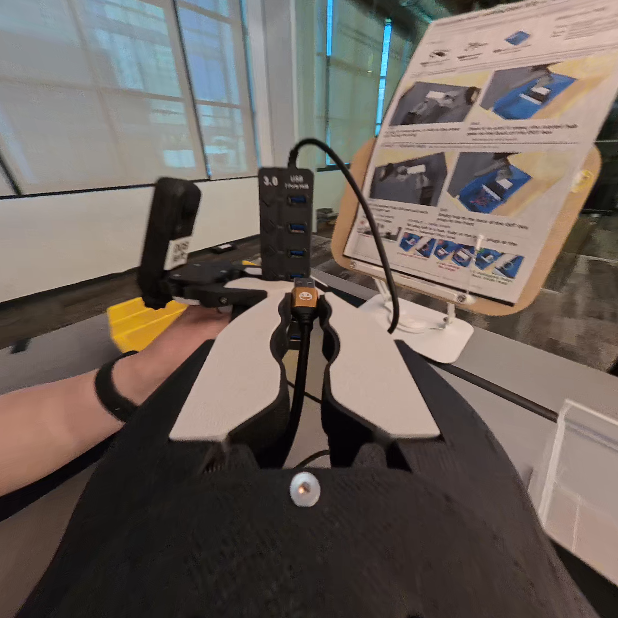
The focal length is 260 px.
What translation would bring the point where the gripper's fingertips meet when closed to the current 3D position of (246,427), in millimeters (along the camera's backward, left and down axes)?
(79, 15, 37)

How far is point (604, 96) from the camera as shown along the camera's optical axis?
0.300 metres

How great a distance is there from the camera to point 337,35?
11.635 feet

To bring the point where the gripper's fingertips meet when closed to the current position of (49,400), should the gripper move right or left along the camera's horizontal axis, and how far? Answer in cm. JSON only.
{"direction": "left", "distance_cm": 26.5}

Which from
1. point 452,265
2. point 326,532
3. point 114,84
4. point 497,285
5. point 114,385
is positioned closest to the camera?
point 326,532

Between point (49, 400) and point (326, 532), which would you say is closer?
point (326, 532)

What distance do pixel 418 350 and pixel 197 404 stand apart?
480mm

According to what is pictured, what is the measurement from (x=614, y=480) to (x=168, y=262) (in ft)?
1.622

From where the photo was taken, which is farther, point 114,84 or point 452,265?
point 114,84

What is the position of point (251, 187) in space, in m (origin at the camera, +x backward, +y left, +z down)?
(-3.258, 0.726, -1.523)

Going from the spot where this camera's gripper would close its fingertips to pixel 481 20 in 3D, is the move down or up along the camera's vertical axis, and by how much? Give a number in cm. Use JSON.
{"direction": "up", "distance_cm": 44.8}

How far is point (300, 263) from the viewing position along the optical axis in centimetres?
23.9

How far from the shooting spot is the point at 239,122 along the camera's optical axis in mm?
2959

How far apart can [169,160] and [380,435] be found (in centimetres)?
323.4

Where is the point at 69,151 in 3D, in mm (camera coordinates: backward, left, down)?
(-2039, 1887, -1236)

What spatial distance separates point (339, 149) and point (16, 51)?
3.724 meters

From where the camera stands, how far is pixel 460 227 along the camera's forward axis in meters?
0.390

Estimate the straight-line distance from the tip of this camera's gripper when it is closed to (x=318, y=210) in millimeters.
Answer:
4372

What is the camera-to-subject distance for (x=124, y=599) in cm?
3.8

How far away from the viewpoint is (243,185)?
317.0cm

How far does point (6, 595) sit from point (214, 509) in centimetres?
36.9

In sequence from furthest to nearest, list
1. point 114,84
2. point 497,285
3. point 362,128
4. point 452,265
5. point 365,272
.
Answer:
point 362,128 → point 114,84 → point 365,272 → point 452,265 → point 497,285

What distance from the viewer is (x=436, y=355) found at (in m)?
0.474

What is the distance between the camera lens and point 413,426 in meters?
0.066

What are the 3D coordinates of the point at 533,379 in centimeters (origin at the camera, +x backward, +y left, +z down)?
(-43.1, -37.3, 11.7)

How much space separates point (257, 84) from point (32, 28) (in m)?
1.831
